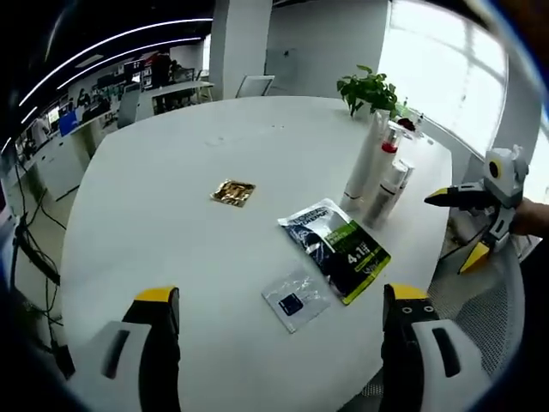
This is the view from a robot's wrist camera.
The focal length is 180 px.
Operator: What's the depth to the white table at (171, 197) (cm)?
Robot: roughly 30.2 cm
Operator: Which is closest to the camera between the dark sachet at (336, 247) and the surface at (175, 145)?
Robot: the dark sachet at (336, 247)
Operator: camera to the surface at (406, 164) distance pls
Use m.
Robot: roughly 0.230 m
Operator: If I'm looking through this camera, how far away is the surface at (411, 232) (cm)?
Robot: roughly 29.5 cm
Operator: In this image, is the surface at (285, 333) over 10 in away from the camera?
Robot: no
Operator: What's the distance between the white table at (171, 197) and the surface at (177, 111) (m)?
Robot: roughly 0.745 m
